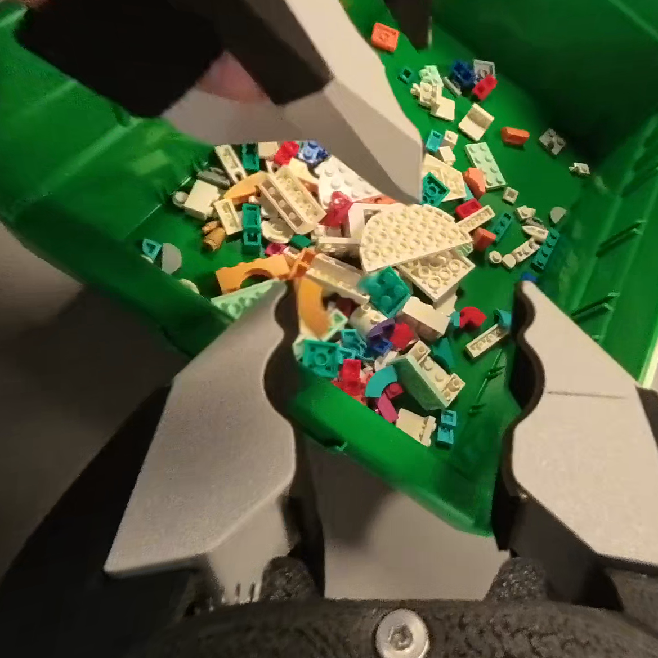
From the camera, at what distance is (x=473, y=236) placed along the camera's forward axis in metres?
0.253

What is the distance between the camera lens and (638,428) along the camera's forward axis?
0.238ft

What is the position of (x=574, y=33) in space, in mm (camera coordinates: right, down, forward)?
(154, -183, 256)

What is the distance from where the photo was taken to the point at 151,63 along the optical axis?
9.6 centimetres

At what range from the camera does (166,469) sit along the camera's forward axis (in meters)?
0.081

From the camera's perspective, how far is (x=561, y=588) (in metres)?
0.063

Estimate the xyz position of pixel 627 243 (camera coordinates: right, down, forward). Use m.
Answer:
(0.139, -0.039, 0.188)

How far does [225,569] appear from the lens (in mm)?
67

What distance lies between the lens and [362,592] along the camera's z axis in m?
0.196

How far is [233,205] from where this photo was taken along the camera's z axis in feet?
0.779

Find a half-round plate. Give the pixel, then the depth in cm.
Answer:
[410,234], 22.6 cm
